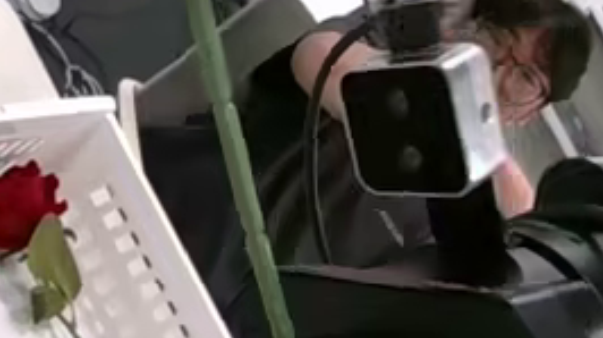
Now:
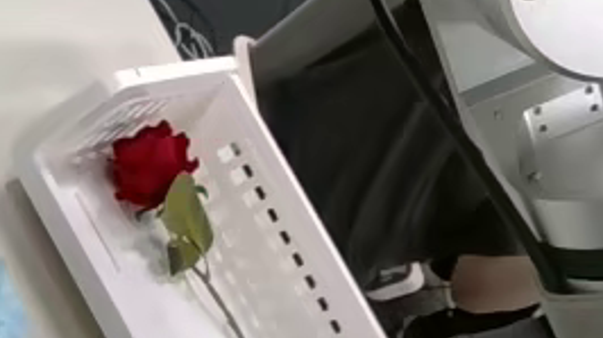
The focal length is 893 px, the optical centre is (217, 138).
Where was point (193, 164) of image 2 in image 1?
[62, 206]
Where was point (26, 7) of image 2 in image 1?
out of view
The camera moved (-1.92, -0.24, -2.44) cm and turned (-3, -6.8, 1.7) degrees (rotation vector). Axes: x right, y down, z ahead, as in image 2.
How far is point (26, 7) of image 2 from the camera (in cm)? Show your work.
In image 1: out of view, so can't triangulate
Depth by eye ≈ 84.5 cm
